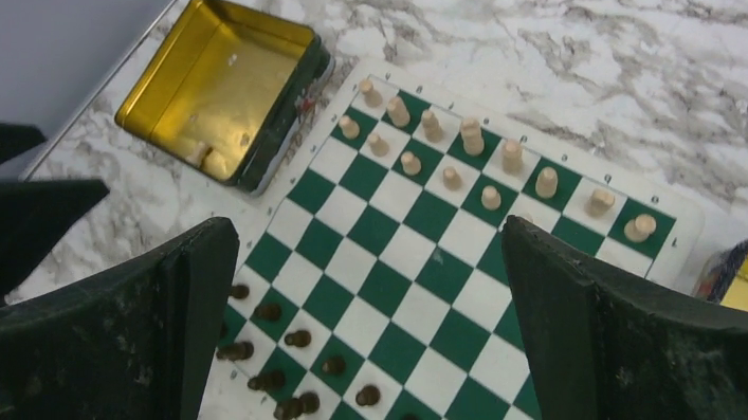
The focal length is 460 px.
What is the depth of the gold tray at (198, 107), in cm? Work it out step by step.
Real span ≈ 18.1 cm
Edges: (171, 154), (258, 11)
Span in pixels = sqrt((258 - 171)^2 + (154 - 11)^2) = 167 px
Depth = focal length * real span / span in pixels = 460 * 18.1 / 167 = 49.9 cm
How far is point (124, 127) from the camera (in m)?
0.469
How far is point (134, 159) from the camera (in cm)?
51.6
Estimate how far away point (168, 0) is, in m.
0.629
